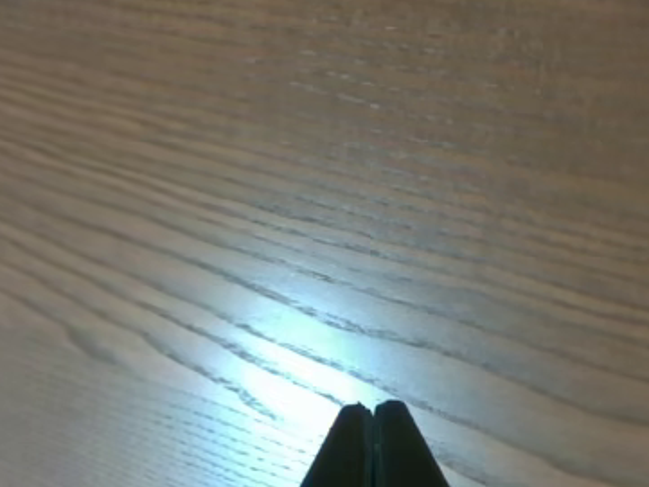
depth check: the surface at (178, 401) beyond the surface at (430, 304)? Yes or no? yes
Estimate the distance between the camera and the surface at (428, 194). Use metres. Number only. 0.212
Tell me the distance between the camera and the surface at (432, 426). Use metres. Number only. 0.229
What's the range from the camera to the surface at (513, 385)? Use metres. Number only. 0.214
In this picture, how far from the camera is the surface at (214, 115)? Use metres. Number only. 0.237
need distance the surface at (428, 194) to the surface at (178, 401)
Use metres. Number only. 0.149
